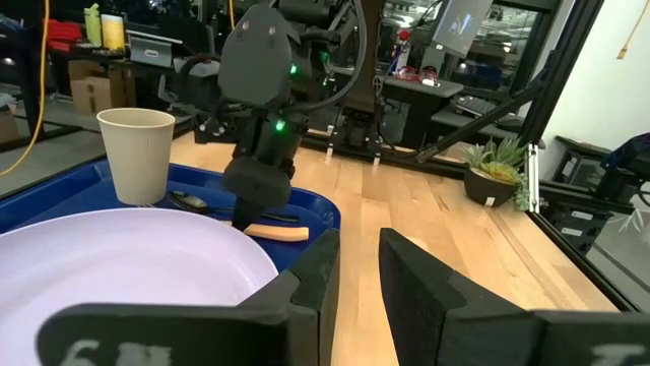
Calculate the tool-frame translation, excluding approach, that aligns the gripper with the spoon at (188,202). 194 mm left, 112 mm down
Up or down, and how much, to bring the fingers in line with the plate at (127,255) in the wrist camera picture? 123 mm down
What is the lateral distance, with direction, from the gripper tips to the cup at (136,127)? 230 mm left
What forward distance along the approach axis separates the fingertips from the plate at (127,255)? around 188 mm
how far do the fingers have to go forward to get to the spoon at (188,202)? around 298 mm
